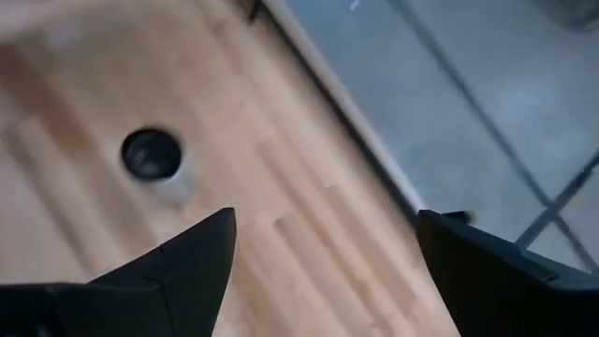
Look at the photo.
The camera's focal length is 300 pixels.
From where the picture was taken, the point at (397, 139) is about 156.5cm away.
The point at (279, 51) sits 51.3cm from the camera.
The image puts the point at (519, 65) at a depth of 195.8cm.
